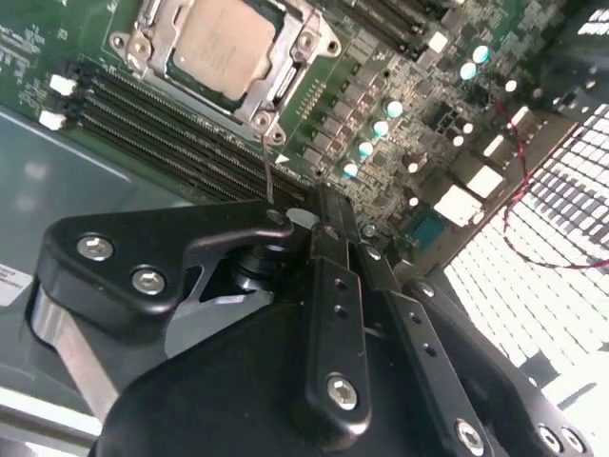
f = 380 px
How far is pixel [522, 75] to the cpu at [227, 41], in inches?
roughly 6.3 inches
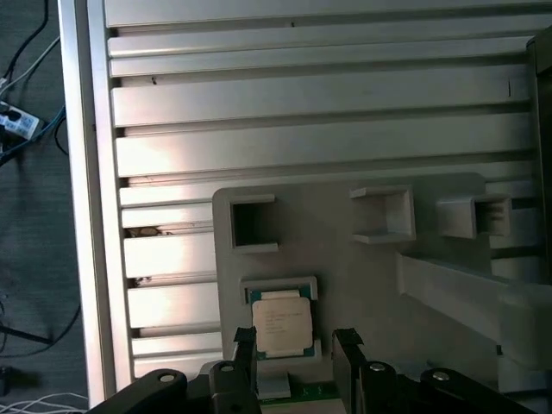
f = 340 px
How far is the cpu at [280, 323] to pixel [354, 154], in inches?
roughly 5.6 inches
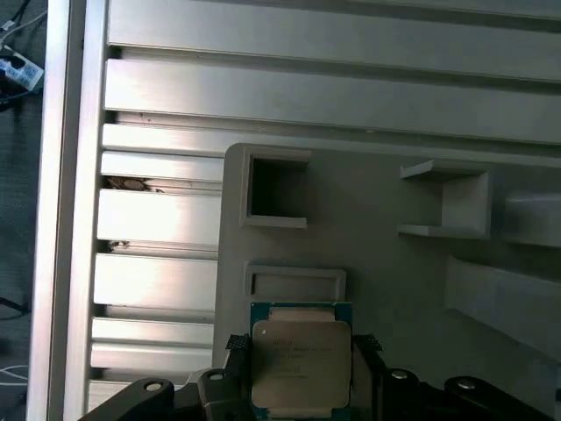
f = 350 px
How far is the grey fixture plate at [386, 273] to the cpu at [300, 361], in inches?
roughly 3.6 inches
